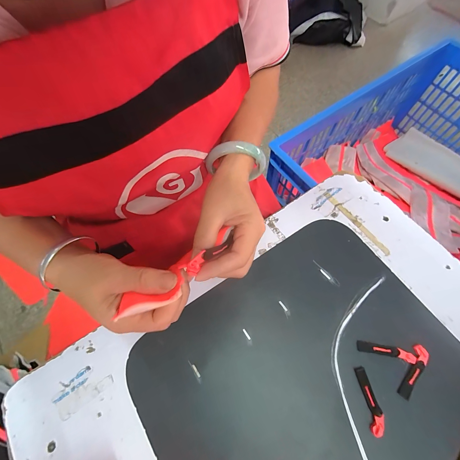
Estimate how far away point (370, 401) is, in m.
0.275
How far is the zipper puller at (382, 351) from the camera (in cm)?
29.7
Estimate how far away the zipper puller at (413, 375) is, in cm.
28.9
